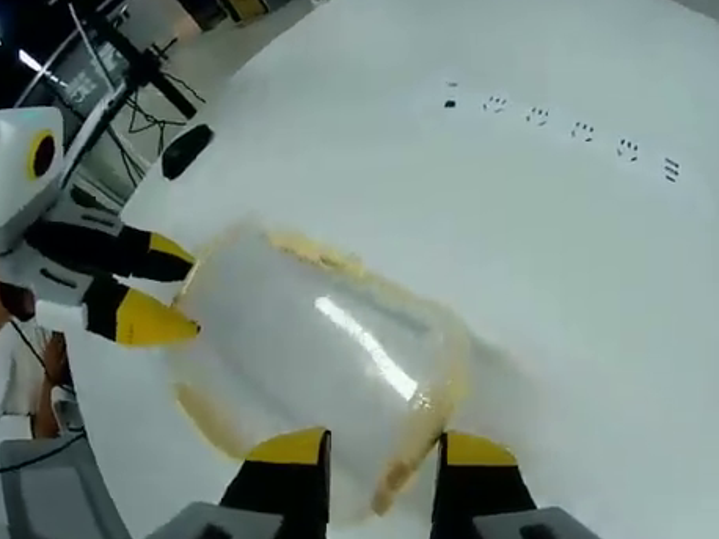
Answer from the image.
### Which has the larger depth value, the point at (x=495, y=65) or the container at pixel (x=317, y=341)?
the point at (x=495, y=65)

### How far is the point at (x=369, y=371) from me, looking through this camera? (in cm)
That's 20.1 cm.

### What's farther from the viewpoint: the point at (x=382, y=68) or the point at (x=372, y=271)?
The point at (x=382, y=68) is further away.

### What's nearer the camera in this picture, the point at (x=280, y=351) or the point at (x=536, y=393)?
The point at (x=536, y=393), I think.

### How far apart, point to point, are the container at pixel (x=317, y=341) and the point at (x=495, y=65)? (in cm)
approx 32.8 cm

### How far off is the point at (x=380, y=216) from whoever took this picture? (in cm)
Roughly 25.5 cm from the viewpoint.

